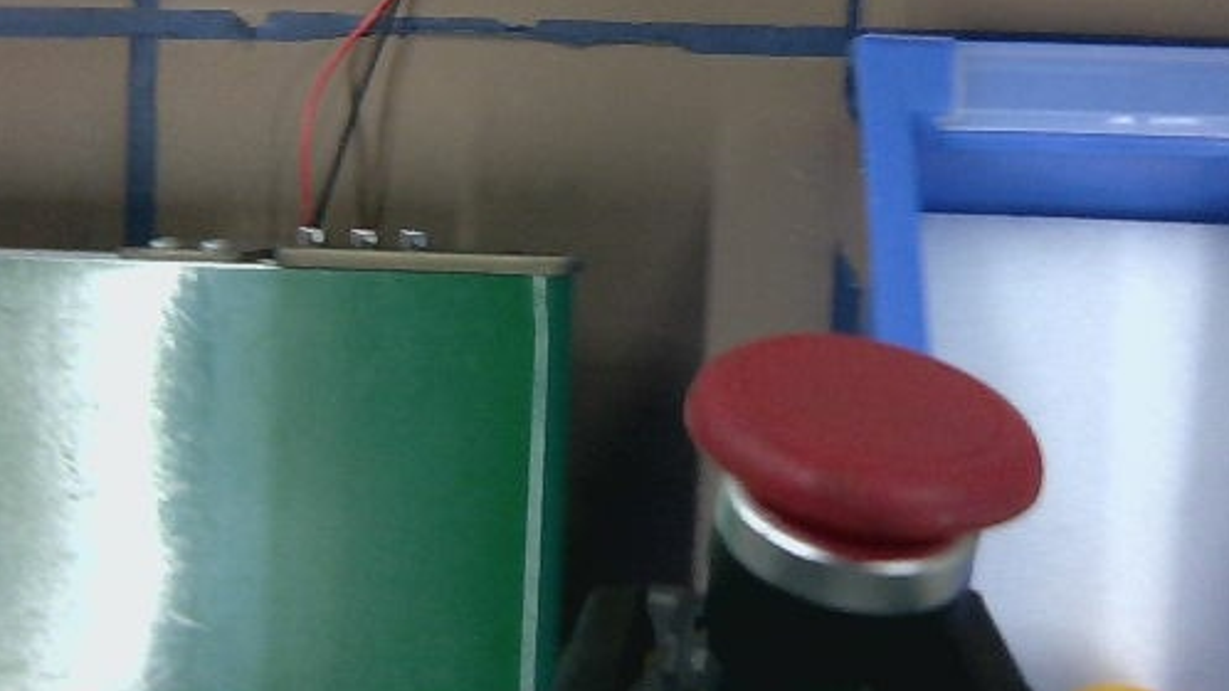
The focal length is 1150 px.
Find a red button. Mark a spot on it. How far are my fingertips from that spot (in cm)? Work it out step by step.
Where the fingertips would meet: pixel (780, 657), depth: about 16.0 cm
Red button: pixel (874, 447), depth: about 13.2 cm
Forward = object depth - fingertip depth = 13.2 - 16.0 = -2.8 cm
Right of the fingertips: about 0.9 cm
Down from the fingertips: about -3.4 cm
Distance = sqrt(forward^2 + right^2 + down^2) = sqrt((-2.8)^2 + 0.9^2 + (-3.4)^2) = 4.5 cm
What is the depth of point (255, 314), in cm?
31.6
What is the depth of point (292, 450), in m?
0.319
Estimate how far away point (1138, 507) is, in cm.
35.3
